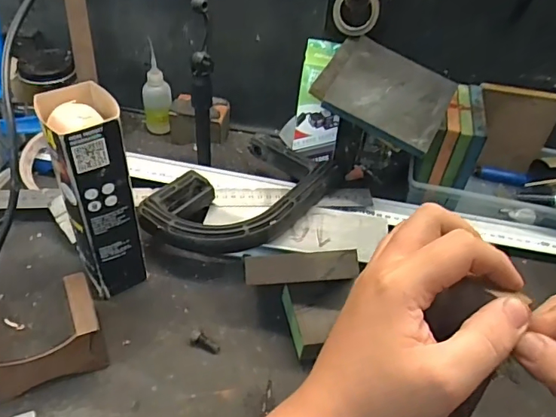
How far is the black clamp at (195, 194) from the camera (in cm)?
52.3
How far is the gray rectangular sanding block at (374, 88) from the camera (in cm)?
51.6
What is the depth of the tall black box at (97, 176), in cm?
42.6
